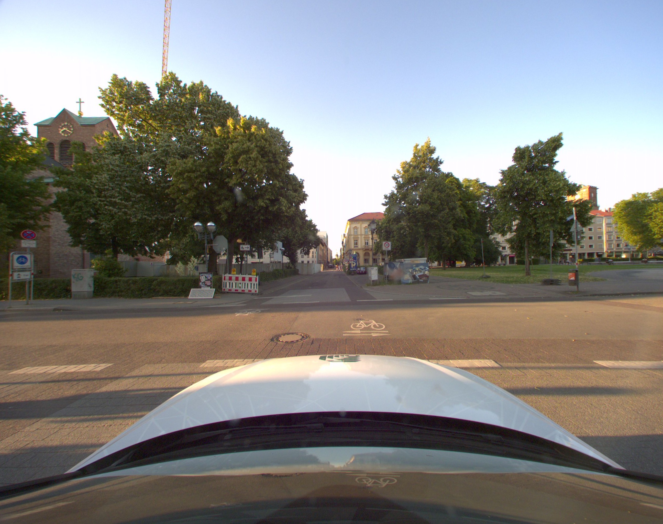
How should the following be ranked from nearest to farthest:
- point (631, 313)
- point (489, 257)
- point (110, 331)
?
1. point (110, 331)
2. point (631, 313)
3. point (489, 257)

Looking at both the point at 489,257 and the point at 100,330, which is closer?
the point at 100,330

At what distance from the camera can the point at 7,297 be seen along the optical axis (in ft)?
40.4

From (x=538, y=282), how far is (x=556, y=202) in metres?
5.16

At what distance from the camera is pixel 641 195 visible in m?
74.9

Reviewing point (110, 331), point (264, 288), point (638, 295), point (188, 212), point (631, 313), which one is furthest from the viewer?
point (264, 288)

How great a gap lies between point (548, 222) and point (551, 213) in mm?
532

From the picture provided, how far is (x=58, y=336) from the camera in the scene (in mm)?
5889

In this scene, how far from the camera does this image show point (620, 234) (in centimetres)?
7874

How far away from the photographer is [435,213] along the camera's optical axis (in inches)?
1069

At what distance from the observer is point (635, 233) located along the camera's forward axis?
2787 inches

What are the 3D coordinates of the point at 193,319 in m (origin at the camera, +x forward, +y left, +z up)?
(7.05, 4.06, -1.66)

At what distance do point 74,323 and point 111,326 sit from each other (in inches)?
59.4

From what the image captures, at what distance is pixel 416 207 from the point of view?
27.0 meters

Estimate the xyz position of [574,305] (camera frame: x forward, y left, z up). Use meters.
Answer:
(7.83, -7.53, -1.42)

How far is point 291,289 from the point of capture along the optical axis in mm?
16784

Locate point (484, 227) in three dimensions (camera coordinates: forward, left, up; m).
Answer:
(50.43, -30.12, 6.67)

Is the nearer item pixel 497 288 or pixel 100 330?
pixel 100 330

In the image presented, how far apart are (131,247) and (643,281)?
47.7 m

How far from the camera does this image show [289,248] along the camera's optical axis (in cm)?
4113

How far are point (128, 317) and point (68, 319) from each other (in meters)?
1.81

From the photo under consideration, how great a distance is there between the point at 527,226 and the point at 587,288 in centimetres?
651

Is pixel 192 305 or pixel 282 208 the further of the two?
pixel 282 208
